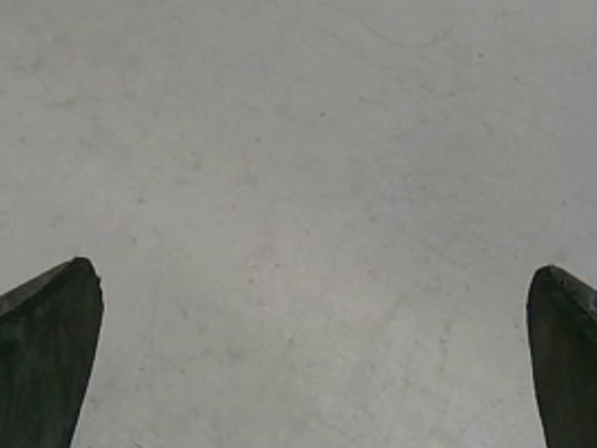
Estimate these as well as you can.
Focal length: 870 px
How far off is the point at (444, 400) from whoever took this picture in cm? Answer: 31.7 cm.
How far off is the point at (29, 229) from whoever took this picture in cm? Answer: 31.6 cm.
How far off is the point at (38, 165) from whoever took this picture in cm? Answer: 32.8 cm.
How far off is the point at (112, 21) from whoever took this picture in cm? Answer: 36.3 cm.
